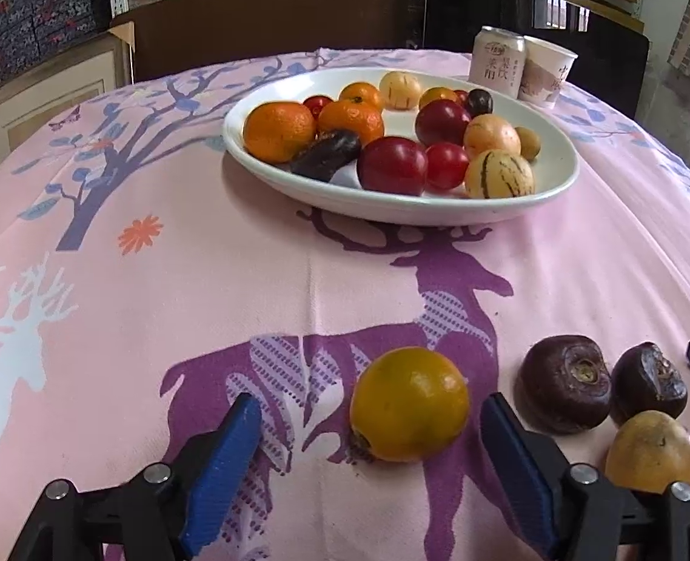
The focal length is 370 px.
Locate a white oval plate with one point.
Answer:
(556, 185)

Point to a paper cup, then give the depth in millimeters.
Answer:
(548, 72), 353 millimeters

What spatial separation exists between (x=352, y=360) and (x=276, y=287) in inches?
2.06

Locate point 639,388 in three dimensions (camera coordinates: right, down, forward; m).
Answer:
(0.119, 0.042, 0.111)

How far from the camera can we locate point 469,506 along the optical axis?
0.10m

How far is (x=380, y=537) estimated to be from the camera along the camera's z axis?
98mm

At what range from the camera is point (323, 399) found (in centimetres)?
13.4

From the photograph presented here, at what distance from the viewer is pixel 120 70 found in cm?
81.5

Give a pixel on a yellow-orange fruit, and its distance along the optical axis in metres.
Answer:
[408, 403], 0.100 metres

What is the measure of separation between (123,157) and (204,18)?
887 millimetres

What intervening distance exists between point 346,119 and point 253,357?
0.15 metres

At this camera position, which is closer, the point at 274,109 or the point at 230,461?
the point at 230,461

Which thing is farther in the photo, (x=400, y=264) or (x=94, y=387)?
(x=400, y=264)

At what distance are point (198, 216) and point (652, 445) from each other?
247 mm

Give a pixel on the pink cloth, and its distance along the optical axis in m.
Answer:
(587, 269), 0.185 m

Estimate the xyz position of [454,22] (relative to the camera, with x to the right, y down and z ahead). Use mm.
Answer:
(848, -2141, 2435)

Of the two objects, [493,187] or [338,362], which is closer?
[338,362]

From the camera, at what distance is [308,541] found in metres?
0.10

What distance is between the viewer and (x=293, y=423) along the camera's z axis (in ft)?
0.42

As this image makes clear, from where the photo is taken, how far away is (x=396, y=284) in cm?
17.4

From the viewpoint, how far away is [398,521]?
0.10 metres

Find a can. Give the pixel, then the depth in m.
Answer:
(496, 60), 0.353 m
